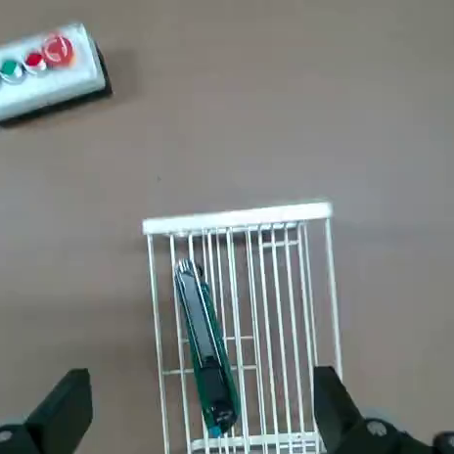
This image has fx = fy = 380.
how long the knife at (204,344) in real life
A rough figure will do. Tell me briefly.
0.20 meters.
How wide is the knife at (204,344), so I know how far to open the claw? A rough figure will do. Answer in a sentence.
I'd estimate 0.04 meters.
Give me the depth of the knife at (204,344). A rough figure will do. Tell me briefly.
Somewhere near 0.42 meters.
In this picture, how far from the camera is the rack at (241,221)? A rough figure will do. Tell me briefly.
Roughly 0.35 meters from the viewpoint.
